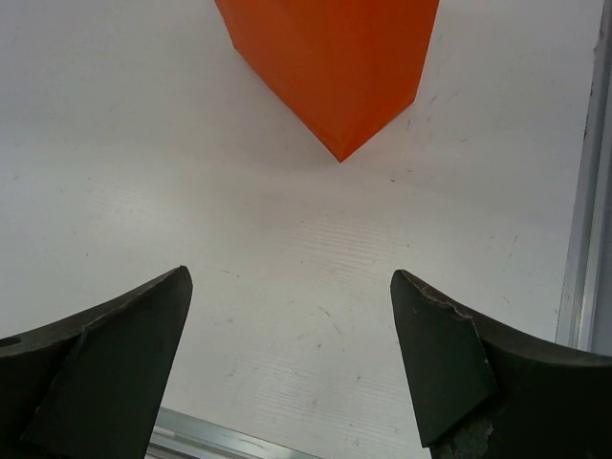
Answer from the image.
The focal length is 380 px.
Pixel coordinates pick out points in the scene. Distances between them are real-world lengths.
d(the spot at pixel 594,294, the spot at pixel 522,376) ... 41 centimetres
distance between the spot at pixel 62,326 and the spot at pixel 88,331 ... 1 centimetre
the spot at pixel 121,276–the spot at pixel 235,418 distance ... 20 centimetres
